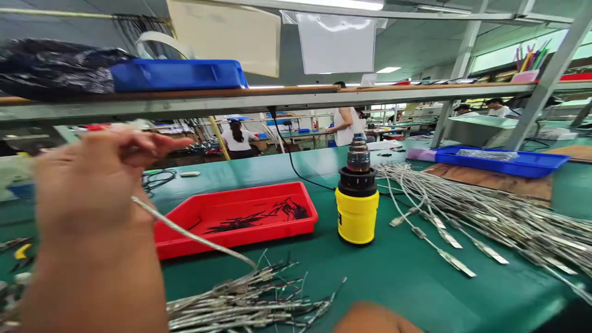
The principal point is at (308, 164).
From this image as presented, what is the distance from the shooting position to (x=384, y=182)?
567 mm

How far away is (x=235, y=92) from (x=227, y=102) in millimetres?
37

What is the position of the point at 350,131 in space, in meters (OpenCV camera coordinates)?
(0.456, -0.473, 1.559)

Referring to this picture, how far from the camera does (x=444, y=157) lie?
76.2 centimetres

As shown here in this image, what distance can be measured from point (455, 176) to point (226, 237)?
0.857m

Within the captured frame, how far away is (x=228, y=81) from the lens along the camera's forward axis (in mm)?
334

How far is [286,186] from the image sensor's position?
522 millimetres

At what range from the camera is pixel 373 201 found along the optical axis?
25.5 cm

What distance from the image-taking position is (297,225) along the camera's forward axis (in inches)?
12.33

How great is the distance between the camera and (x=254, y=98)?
0.364m

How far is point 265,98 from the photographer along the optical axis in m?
0.375

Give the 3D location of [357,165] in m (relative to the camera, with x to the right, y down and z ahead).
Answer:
(0.085, 0.002, 0.246)

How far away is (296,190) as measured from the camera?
52.6 centimetres

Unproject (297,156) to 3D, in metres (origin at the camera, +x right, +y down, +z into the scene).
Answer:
(-0.175, -0.190, 2.432)
